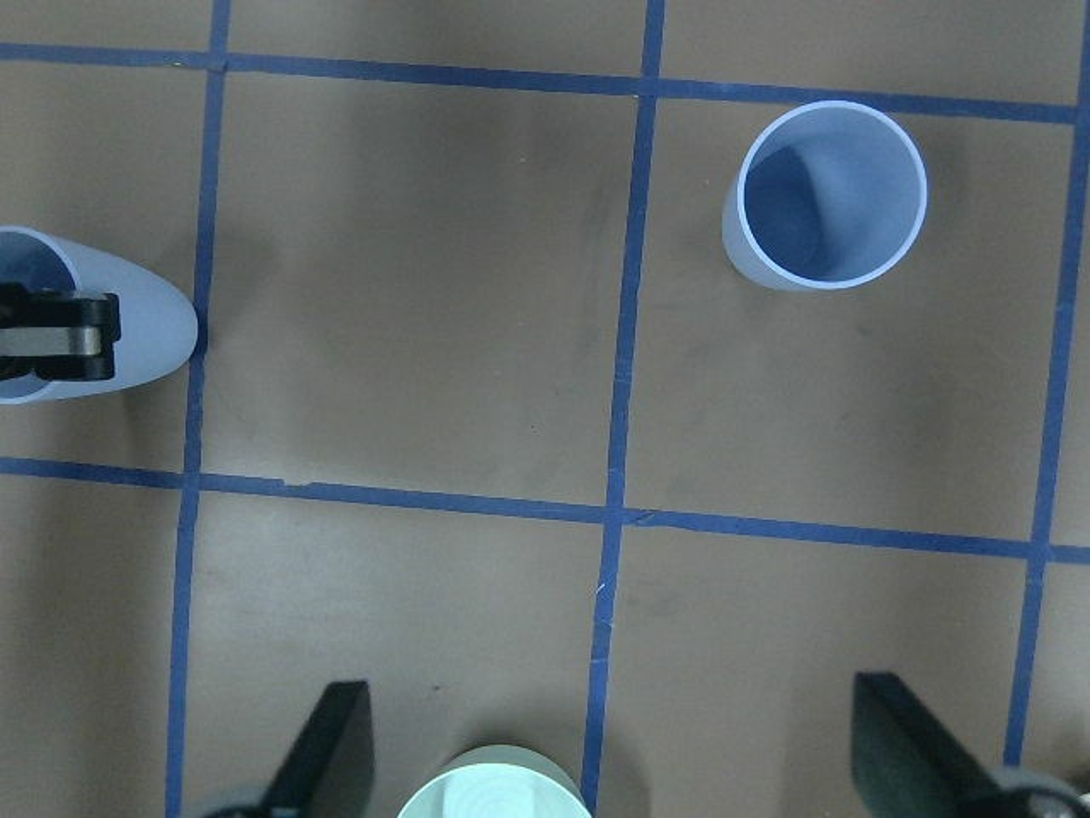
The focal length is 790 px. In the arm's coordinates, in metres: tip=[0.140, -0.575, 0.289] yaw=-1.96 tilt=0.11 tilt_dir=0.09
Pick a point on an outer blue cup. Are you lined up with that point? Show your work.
Outer blue cup: pixel (826, 200)
Going straight down, the gripper lands at: (598, 513)
Gap right in the picture: about 0.122 m
Gap up in the picture: about 0.168 m
Picture right, in the arm's axes = (cos(yaw), sin(yaw)) = (cos(-1.96), sin(-1.96)) = (-0.379, -0.925)
Picture up, in the arm's axes = (-sin(yaw), cos(yaw)) = (0.925, -0.379)
Move = gap right * picture right + gap up * picture up = 0.122 * (-0.379, -0.925) + 0.168 * (0.925, -0.379) = (0.109, -0.177) m
New position = tip + move = (0.140, -0.575) + (0.109, -0.177) = (0.249, -0.752) m
Distance to move = sqrt(0.109^2 + (-0.177)^2) = 0.208 m
Lined up (within 0.02 m)? 0.208 >= 0.02, so no
